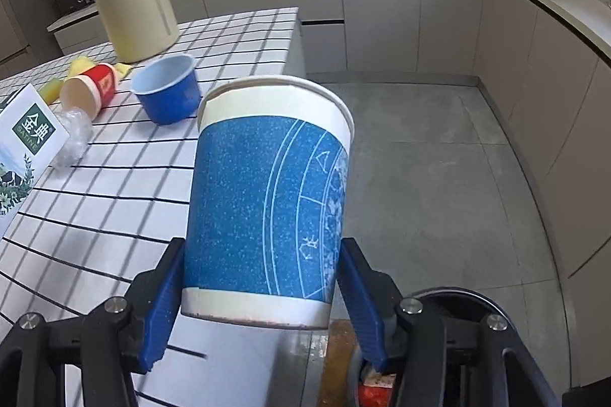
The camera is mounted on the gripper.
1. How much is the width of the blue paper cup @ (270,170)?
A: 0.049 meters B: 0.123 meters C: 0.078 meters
A: 0.049 meters
